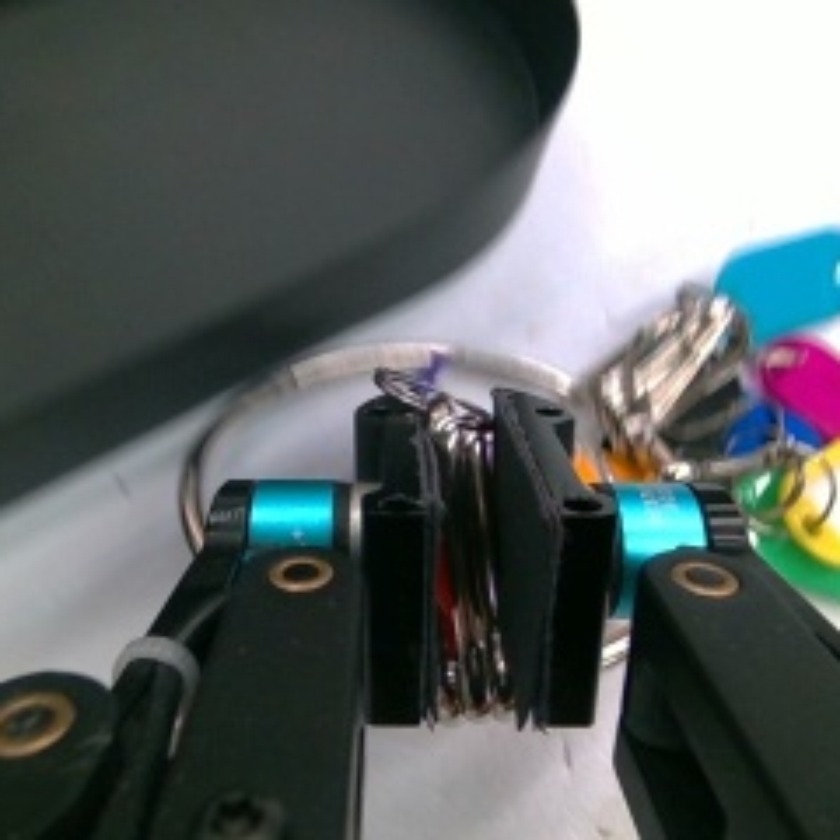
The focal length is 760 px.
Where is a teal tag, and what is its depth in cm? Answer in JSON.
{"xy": [789, 278], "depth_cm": 17.3}
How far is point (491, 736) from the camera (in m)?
0.135
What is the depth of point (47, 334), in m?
0.161
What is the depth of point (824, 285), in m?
0.178
